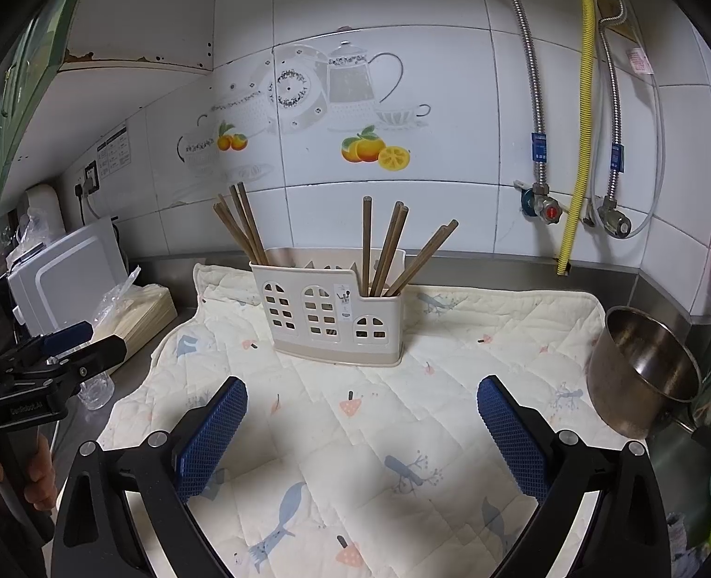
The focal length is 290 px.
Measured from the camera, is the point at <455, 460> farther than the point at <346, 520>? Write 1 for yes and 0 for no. 1
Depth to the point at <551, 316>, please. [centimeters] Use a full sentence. The camera sees the point at <551, 316> at a depth of 37.8 centimetres.
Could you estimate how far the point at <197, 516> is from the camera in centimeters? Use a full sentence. The point at <197, 516> appears at a camera distance of 18.1 centimetres.
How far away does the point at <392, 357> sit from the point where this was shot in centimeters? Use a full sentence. The photo places the point at <392, 357> at a depth of 36.9 centimetres.
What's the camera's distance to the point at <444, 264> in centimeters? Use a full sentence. In this image, the depth of the point at <444, 264> is roughly 41.4 centimetres.
